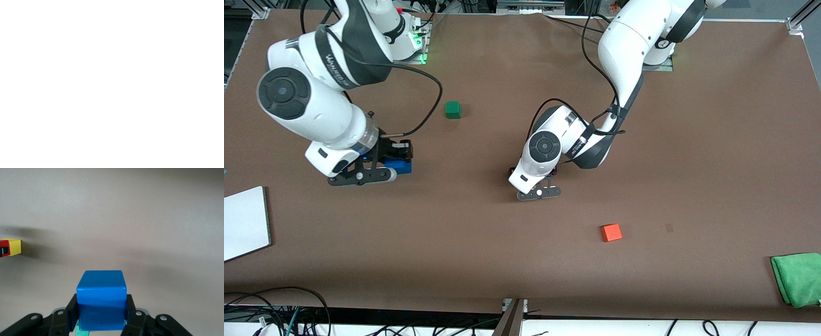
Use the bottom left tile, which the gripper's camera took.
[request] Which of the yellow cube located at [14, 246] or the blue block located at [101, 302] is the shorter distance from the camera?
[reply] blue block
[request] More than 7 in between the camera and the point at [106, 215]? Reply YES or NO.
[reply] YES.
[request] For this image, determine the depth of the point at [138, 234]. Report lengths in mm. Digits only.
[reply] 467
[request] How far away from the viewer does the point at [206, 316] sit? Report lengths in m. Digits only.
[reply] 0.528
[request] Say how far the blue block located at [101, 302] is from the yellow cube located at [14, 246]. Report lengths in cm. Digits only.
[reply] 45.6
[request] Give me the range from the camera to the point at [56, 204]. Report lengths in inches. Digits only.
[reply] 17.8
